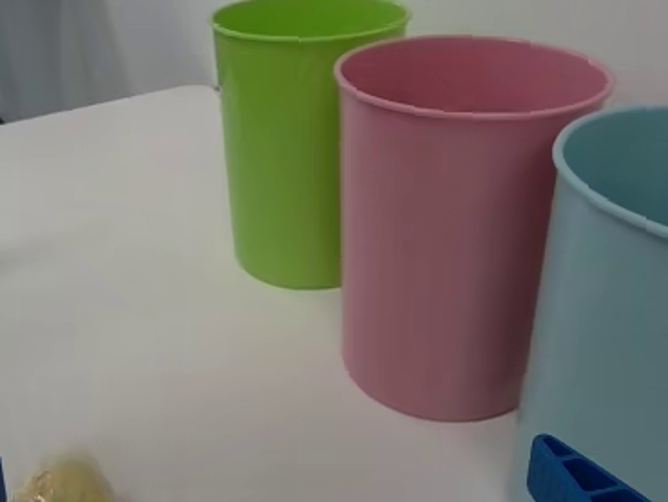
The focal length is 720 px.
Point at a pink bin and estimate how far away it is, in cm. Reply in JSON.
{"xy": [449, 174], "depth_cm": 38.8}
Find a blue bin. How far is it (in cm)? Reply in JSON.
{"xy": [618, 339], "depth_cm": 29.5}
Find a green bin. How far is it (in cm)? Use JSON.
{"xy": [279, 106], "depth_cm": 54.4}
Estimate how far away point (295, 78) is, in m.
0.53
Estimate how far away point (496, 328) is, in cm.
44.2
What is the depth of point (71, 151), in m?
0.93
